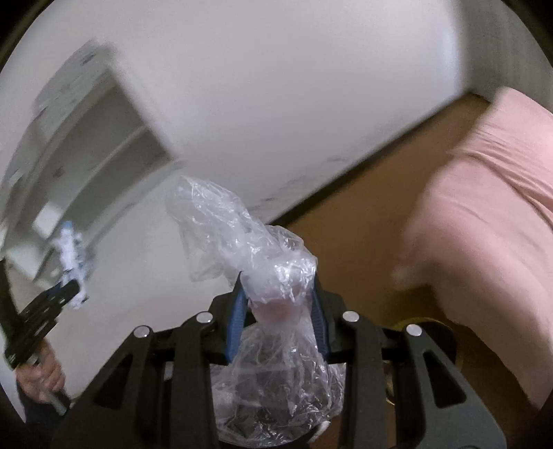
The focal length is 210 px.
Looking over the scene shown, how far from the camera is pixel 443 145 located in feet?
3.432

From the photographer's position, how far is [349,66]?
708 mm

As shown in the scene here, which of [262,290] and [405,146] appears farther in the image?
[405,146]

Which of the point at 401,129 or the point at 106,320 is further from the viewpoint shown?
the point at 401,129

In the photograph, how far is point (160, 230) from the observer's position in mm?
314

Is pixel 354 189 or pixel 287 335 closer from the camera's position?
pixel 287 335

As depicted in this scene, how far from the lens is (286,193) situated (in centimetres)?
100.8

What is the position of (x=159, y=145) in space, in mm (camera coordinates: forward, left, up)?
(547, 364, 250)

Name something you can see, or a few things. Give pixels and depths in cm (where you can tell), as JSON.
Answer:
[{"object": "bunched clear plastic bag", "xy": [238, 238]}, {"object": "pink sheet", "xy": [484, 242]}, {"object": "wrapper", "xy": [71, 256]}, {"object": "brown floor", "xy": [363, 242], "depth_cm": 90.3}]

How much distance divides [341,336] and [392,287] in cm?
81.7

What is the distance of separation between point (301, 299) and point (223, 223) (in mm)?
67

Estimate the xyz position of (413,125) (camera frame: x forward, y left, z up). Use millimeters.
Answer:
(1151, -961, 710)

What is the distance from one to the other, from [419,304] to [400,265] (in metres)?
0.341

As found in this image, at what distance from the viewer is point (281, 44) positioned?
21.54 inches

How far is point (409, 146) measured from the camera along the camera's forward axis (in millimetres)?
1151

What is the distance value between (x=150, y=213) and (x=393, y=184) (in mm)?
1122

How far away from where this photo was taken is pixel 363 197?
1.049 meters

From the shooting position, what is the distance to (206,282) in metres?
0.217
